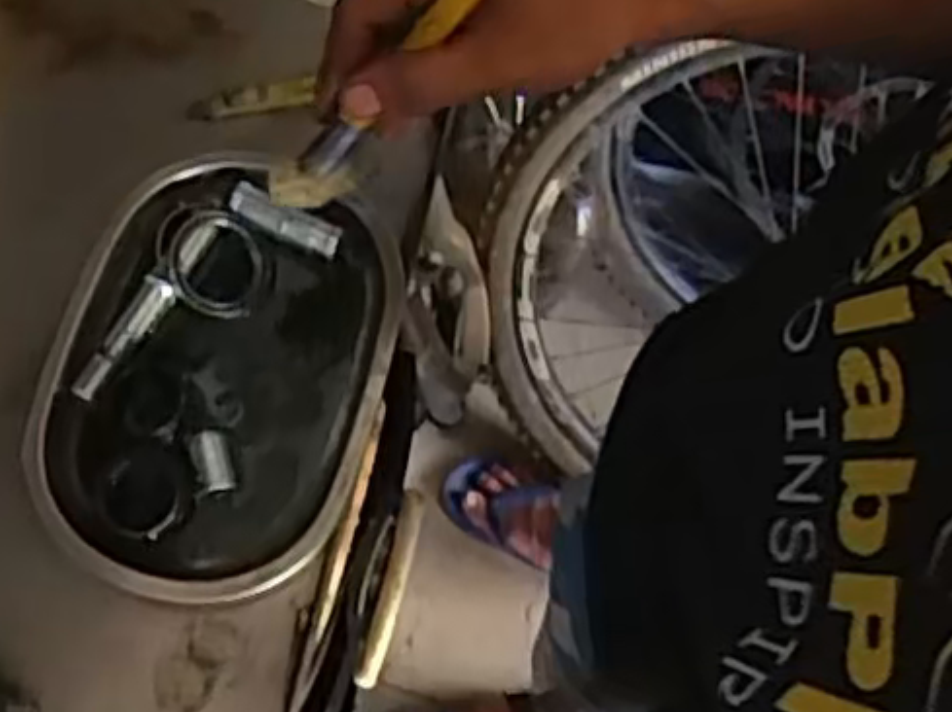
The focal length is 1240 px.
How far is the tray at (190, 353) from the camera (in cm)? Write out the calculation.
Endpoints: (266, 159), (105, 581)
Actual span ≈ 21.8 cm
Apparent span = √((266 - 105)² + (581 - 159)²) = 452 px
Depth = focal length · actual span / apparent span = 1240 · 21.8 / 452 = 59.8 cm
